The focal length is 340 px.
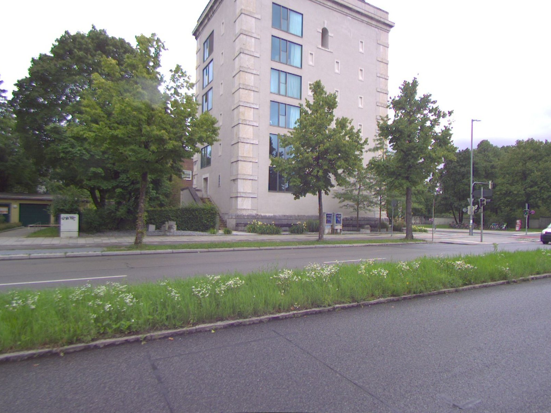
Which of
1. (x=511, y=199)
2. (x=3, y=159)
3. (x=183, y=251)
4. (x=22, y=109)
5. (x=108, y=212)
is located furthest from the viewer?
(x=511, y=199)

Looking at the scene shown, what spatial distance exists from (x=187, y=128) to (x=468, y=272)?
35.5 ft

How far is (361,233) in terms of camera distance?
85.1ft

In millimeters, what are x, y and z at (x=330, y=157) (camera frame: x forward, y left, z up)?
(19364, -3141, 2687)

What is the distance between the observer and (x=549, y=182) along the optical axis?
5067 centimetres

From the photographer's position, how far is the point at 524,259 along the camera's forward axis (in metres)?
8.64

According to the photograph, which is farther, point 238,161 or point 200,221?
point 238,161

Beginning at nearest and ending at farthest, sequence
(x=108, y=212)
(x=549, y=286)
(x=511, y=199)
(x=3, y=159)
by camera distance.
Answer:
1. (x=549, y=286)
2. (x=108, y=212)
3. (x=3, y=159)
4. (x=511, y=199)

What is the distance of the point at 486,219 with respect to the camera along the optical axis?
63.0 m

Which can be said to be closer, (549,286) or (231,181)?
(549,286)

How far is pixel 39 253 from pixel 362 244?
14992 mm

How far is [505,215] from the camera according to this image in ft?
192

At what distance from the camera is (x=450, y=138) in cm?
2386

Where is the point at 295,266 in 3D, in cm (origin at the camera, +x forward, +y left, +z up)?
(948, -55, -161)

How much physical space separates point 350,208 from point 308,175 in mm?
11205

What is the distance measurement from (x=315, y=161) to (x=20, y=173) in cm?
3325

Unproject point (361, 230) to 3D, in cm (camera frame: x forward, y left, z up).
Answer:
(2919, -741, -197)

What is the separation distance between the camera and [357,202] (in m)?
35.2

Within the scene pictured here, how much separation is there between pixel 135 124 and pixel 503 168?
200ft

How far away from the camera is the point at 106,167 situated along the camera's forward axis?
20.1m

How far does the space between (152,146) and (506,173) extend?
59904mm

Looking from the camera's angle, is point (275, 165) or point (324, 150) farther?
point (324, 150)

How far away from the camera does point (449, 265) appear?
7426 mm
